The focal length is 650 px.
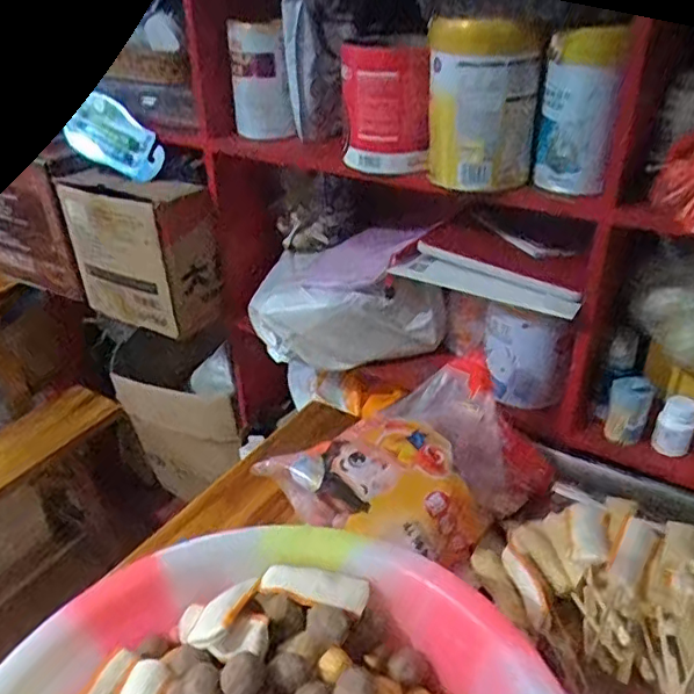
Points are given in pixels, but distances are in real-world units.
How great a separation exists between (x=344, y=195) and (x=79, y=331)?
2.653 feet

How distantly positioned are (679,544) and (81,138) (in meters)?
1.030

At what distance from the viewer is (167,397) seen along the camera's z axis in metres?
1.310

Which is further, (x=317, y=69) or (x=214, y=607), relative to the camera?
(x=317, y=69)

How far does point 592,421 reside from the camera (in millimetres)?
865

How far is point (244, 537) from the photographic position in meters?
0.620

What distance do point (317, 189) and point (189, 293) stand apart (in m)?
0.265

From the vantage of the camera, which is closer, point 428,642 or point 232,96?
point 428,642

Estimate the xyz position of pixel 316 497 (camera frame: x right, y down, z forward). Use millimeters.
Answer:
(-33, 163, 708)

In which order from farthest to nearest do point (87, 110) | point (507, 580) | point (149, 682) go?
point (87, 110) > point (507, 580) > point (149, 682)

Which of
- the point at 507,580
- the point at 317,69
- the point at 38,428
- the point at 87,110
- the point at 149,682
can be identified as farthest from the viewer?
the point at 38,428

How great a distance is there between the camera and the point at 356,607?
589mm

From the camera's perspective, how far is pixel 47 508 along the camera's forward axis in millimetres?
1574

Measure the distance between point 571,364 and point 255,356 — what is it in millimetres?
590

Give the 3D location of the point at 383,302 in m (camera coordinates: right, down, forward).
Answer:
(0.051, -0.062, 0.903)

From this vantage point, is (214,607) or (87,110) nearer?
(214,607)

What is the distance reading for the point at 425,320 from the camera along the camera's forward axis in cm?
95.9

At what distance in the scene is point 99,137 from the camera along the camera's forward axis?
1053 millimetres

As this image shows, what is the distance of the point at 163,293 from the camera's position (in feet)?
3.379

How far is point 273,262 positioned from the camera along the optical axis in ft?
3.661

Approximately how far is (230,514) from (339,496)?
0.712 feet

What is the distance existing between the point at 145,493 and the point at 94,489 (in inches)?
4.82

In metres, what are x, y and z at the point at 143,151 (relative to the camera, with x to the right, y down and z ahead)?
(-0.320, -0.307, 1.023)
